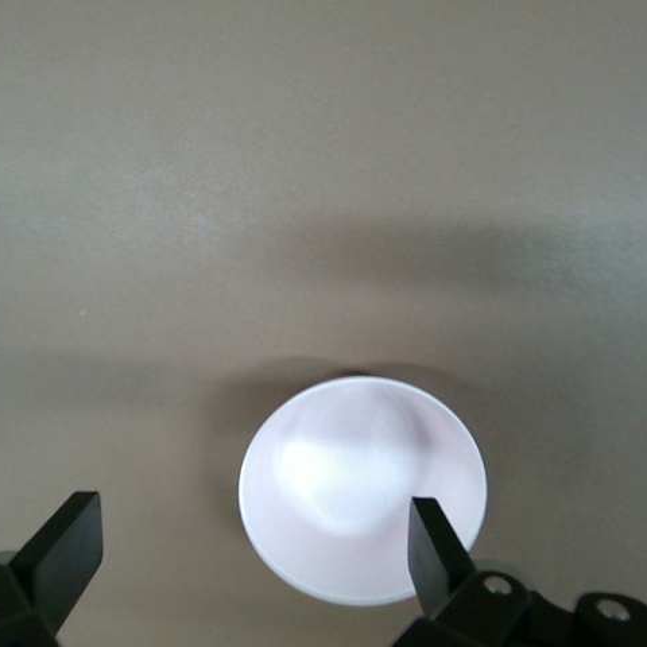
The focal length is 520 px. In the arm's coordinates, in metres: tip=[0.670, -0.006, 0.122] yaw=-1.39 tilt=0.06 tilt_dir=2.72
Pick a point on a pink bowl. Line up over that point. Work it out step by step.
Pink bowl: at (363, 506)
Spot straight below the gripper: (275, 424)
Offset right in the picture ≈ 0.047 m
Offset up in the picture ≈ -0.058 m
Picture right, in the arm's axes = (cos(yaw), sin(yaw)) = (cos(-1.39), sin(-1.39)) = (0.180, -0.984)
Picture up, in the arm's axes = (-sin(yaw), cos(yaw)) = (0.984, 0.180)
Move = offset right × picture right + offset up × picture up = 0.047 × (0.180, -0.984) + (-0.058) × (0.984, 0.180) = (-0.049, -0.057) m
Target = tip + move = (0.670, -0.006) + (-0.049, -0.057) = (0.621, -0.063) m
Distance to move = √((-0.049)² + (-0.057)²) = 0.075 m
Lined up to begin with (within 0.02 m)? 0.075 ≥ 0.02, so no
